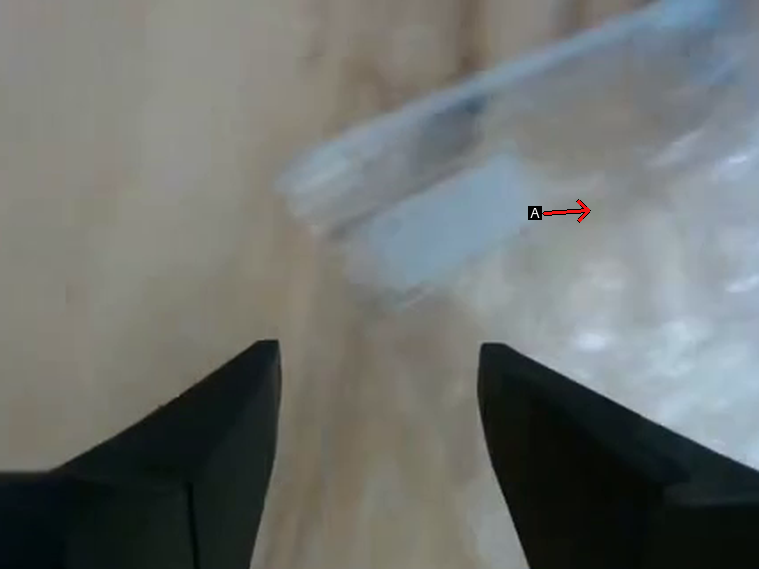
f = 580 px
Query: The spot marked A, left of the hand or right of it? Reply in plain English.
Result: Right, as far as I can tell.
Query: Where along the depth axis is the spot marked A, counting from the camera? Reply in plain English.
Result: Its depth is about 16.3 cm.
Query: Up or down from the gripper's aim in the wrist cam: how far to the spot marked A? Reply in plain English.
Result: A correction of 1.5 cm up.
